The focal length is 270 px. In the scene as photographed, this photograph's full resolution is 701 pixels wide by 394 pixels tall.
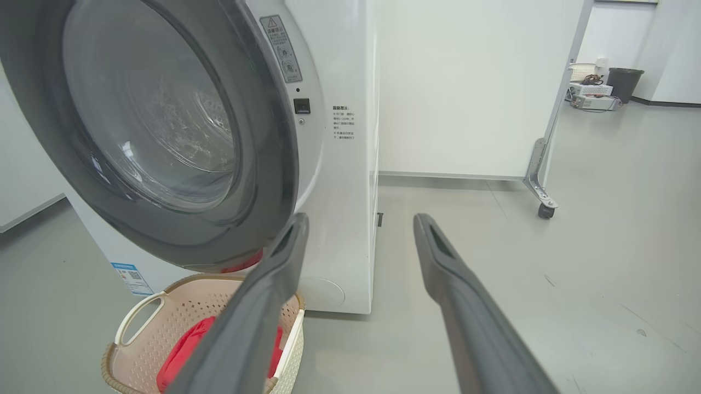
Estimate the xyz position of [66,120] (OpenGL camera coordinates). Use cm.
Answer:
(-46.0, 15.7, -41.3)

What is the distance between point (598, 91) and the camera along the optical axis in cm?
242.7

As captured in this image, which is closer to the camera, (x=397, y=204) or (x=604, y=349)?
(x=604, y=349)

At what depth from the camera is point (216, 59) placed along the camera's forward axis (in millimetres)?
282

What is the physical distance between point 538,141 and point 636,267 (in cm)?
50.3

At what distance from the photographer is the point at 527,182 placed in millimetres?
1040

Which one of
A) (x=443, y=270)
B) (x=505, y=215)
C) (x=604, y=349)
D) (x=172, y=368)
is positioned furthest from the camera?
(x=505, y=215)

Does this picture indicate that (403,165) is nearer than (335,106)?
No

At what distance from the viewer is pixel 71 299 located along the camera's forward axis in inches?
27.58

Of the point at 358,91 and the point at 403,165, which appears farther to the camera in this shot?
the point at 403,165

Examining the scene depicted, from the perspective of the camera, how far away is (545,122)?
92.4cm

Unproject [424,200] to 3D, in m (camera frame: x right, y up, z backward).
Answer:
(0.301, 0.067, -1.077)

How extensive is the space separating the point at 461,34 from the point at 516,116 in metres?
0.339

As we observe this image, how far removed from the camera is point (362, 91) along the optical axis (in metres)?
0.352

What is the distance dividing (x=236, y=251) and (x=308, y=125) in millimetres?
225

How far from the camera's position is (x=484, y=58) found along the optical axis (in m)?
0.845

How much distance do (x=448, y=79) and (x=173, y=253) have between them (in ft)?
3.056

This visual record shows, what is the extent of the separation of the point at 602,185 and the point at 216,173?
1.484m

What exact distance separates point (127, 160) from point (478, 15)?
3.241 feet

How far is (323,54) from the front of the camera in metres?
0.334

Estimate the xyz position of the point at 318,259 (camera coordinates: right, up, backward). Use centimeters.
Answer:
(-6.1, -8.2, -52.1)

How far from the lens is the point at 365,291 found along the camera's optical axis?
560mm

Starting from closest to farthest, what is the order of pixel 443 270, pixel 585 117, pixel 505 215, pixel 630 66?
pixel 443 270, pixel 505 215, pixel 585 117, pixel 630 66
